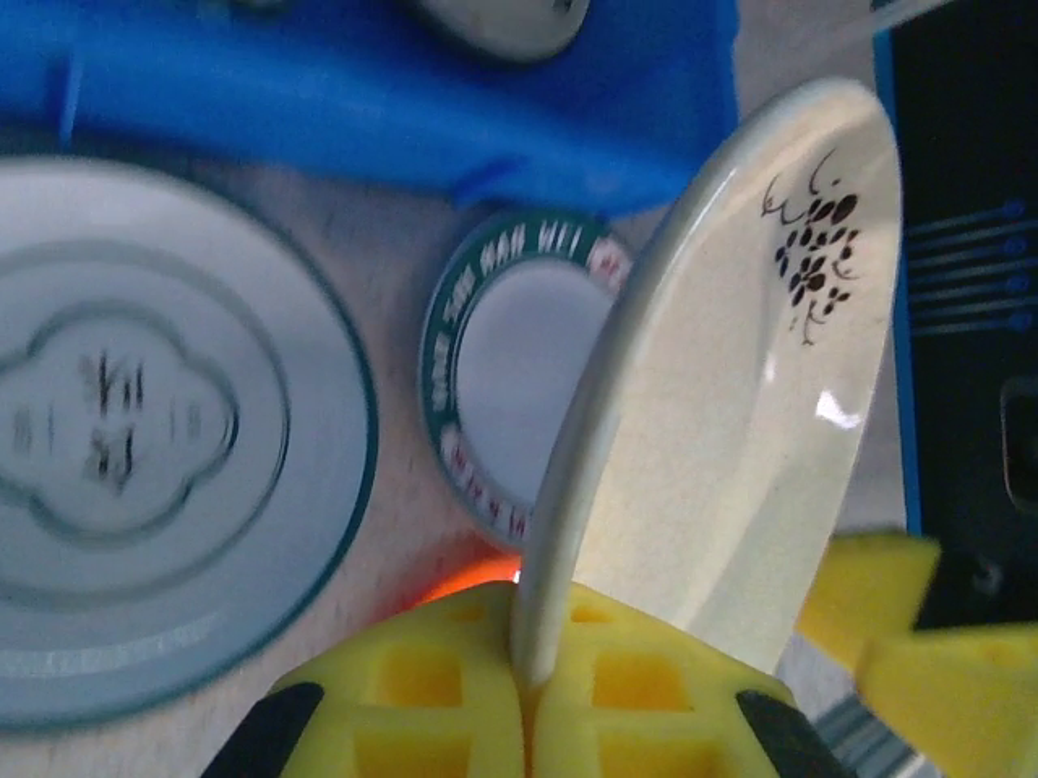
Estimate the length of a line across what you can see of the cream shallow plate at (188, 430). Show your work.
Actual size ≈ 17.2 cm
Opposite edges: (188, 185), (188, 688)
Size in the image = 688 - 185 = 503 px
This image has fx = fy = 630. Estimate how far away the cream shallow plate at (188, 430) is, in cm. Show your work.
Distance = focal length × actual size / size in the image = 630 × 17.2 / 503 = 21.5 cm
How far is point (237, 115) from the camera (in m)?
0.199
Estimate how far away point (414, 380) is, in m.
0.291
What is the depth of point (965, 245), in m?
0.640
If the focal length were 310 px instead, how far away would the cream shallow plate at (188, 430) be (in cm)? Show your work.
Distance = focal length × actual size / size in the image = 310 × 17.2 / 503 = 10.6 cm
